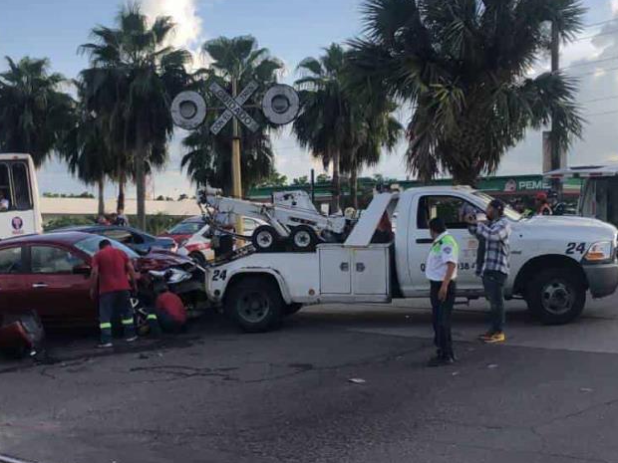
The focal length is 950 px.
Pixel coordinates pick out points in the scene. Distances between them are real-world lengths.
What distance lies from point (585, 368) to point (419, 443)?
318 centimetres

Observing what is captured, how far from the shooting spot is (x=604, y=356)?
10.6 meters

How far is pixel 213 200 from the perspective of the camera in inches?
581

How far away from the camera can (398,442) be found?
7.61m

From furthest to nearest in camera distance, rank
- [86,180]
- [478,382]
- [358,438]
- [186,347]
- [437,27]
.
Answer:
1. [86,180]
2. [437,27]
3. [186,347]
4. [478,382]
5. [358,438]

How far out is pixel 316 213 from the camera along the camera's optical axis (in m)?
14.1

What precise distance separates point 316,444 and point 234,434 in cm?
83

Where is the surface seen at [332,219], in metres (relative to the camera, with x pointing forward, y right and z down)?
(14.00, 0.34, -0.17)

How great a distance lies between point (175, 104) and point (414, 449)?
10.1m

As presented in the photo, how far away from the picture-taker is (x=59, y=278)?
1348cm

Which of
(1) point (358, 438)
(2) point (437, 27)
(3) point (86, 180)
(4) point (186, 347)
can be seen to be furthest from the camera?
(3) point (86, 180)

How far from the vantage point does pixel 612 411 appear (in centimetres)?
822

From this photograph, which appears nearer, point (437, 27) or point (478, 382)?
point (478, 382)

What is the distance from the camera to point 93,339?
13664 mm

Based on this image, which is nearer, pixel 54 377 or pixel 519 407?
pixel 519 407

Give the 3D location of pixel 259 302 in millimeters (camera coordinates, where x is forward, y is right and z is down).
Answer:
(13596, -705, 1011)

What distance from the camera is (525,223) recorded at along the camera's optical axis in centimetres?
1338

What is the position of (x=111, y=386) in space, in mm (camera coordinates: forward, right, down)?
(10341, -2158, 1695)

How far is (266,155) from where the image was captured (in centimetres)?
4546

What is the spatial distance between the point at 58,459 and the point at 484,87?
50.1 ft

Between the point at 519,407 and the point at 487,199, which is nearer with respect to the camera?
the point at 519,407

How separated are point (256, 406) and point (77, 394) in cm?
216

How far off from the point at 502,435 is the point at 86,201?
67.3 meters
